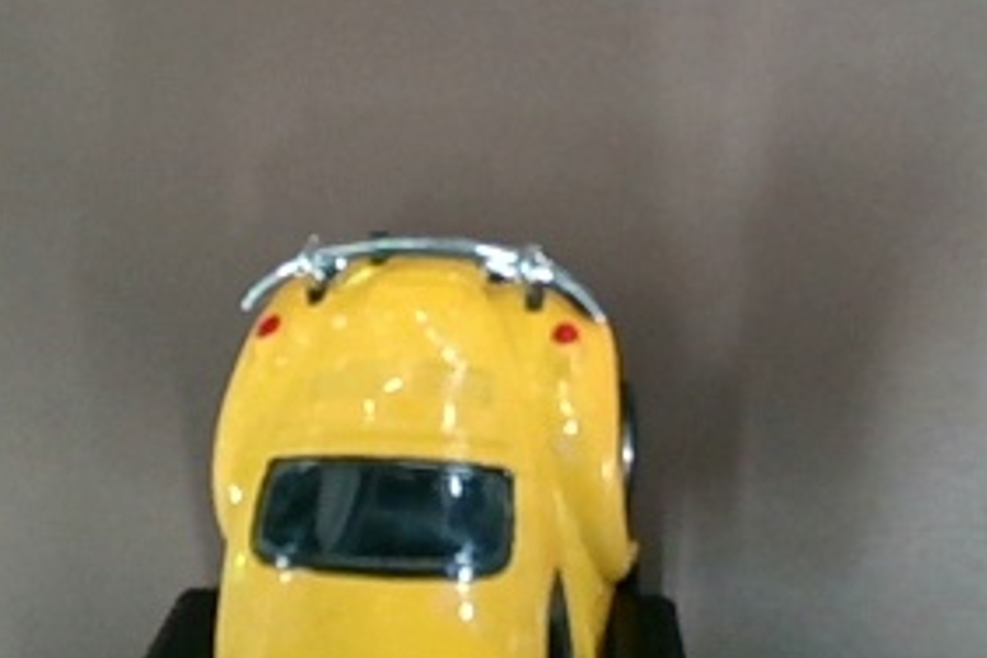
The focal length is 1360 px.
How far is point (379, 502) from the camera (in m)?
0.134
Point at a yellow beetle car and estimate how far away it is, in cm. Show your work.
Pixel: (425, 421)
Opposite edges: (218, 626), (607, 626)
Size in the image = 607 - 218 = 389 px
Physical size ≈ 4.0 cm
Distance from the camera = focal length * physical size / size in the image = 1360 * 4.0 / 389 = 14.0 cm
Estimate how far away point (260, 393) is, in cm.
14.3
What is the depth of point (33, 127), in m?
0.166
